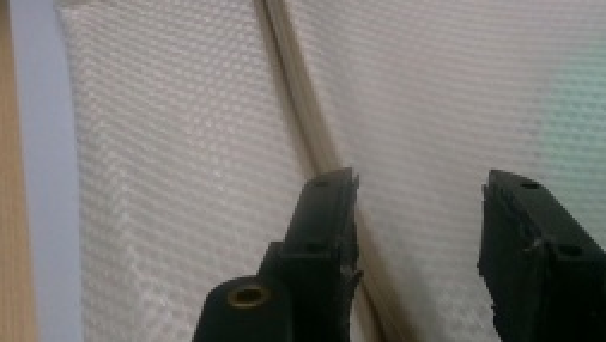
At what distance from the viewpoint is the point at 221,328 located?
65 mm

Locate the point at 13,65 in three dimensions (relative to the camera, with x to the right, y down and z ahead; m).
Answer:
(-0.112, -0.041, 0.220)

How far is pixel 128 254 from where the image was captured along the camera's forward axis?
0.156m

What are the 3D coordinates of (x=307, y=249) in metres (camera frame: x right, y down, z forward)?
(0.001, 0.012, 0.077)

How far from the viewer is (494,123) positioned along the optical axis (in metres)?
0.162

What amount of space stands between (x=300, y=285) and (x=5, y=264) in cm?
14.4

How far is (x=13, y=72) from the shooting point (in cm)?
21.9

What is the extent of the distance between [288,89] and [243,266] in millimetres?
62

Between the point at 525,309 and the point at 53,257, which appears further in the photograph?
the point at 53,257

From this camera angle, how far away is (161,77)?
18.7 cm

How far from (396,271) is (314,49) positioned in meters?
0.084

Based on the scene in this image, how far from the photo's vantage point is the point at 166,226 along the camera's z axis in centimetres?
15.9

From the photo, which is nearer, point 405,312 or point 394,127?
point 405,312

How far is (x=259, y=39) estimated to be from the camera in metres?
0.188

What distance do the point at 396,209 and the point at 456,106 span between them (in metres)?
0.043

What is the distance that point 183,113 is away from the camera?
17.9 centimetres

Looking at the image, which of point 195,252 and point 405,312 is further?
point 195,252

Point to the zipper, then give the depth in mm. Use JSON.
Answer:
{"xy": [303, 132], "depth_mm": 168}
